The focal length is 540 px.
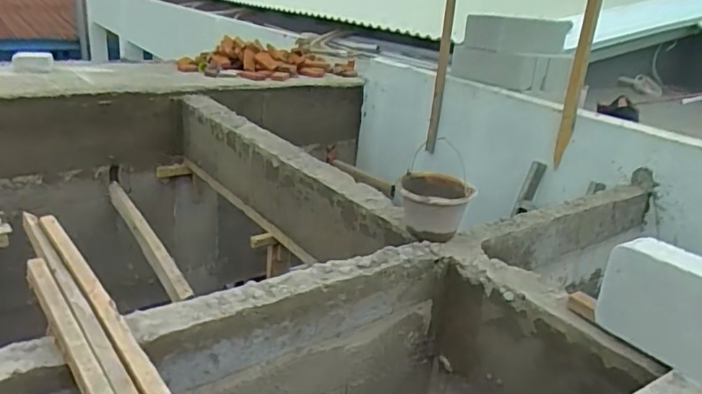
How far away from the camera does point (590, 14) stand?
8.477ft

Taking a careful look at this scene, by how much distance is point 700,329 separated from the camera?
0.991 meters

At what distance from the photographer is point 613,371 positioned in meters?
1.236

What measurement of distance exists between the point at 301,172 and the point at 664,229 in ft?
5.024

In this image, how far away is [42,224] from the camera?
138.5 cm

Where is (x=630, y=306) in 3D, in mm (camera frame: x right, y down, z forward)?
(555, 217, 1075)

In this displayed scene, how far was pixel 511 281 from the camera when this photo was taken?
1470 millimetres

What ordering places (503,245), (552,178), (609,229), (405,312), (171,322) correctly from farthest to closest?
(552,178) → (609,229) → (503,245) → (405,312) → (171,322)

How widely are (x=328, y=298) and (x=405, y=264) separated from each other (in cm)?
26.3

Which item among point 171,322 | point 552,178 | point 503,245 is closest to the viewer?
point 171,322

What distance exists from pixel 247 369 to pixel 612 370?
2.771 feet

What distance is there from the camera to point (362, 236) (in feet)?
6.193

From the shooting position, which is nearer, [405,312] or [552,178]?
[405,312]

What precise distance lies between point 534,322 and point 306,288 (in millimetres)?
590

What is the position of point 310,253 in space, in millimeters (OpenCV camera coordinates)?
(-164, 228, 2186)

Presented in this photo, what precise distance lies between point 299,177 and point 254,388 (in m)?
1.021

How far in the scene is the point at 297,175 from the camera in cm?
218.8

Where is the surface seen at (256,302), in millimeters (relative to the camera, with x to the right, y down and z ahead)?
(-221, 246, 1261)

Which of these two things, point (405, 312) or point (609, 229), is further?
point (609, 229)

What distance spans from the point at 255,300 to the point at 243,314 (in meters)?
0.048

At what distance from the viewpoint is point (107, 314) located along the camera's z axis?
107.7 centimetres

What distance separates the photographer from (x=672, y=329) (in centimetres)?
102.2

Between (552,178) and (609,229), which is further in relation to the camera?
(552,178)
